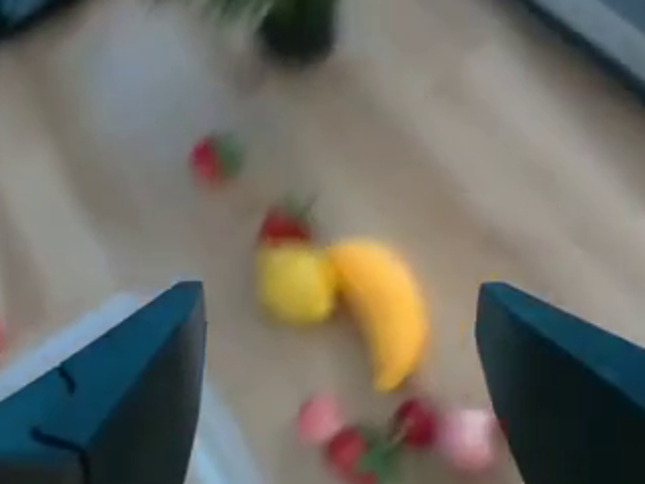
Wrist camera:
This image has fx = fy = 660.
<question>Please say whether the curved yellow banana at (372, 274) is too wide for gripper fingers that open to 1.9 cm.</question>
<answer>Yes.</answer>
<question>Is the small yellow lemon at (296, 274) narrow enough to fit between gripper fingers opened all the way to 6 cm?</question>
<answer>Yes.</answer>
